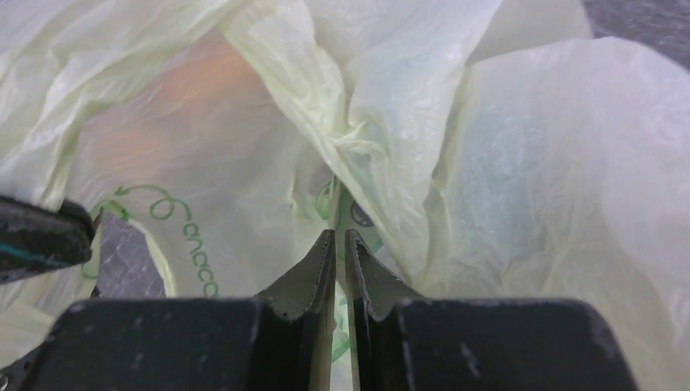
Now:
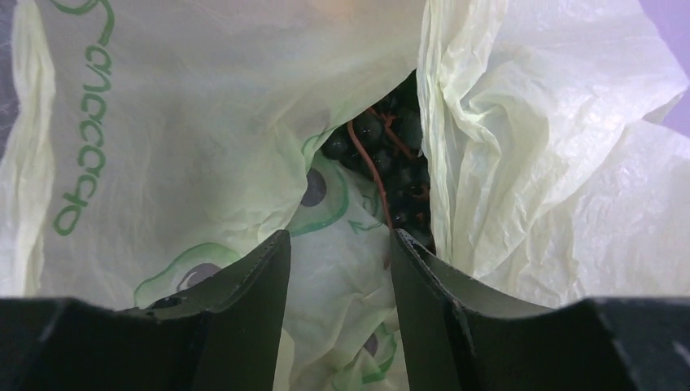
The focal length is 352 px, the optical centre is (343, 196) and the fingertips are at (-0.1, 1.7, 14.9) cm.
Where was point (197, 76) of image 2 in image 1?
[243, 196]
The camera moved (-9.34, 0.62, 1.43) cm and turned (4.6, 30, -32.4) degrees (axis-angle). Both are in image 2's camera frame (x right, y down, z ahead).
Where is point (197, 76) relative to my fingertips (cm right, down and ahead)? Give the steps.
Match in image 1: (243, 196)
Lens distortion: small
Corrected for the turn = (243, 196) rotated by (-4.6, -30, 32.4) degrees = (10, 92)
Parallax in x = 10 - 197 = -187 px
Pixels from centre = 10 - 343 = -333 px
Depth = (focal length * move right - pixels from centre * move ahead) / parallax = (352 * (-9.34) - (-333) * 1.43) / (-187) = (-3287.68 - (-476.19)) / (-187) = -2811.49 / (-187) = 15.0 cm
Right of the camera = (x - centre x) * depth / focal length = (197 - 343) * 15.0 / 352 = -6.2 cm
Down from the camera = (y - centre y) * depth / focal length = (76 - 196) * 15.0 / 352 = -5.1 cm
From the fingertips = (right, down, depth) - fingertips = (-6.2, -5.1, 15.0) - (-0.1, 1.7, 14.9) = (-6.1, -6.8, 0.1) cm
Would closing now pinch that exact spot? no
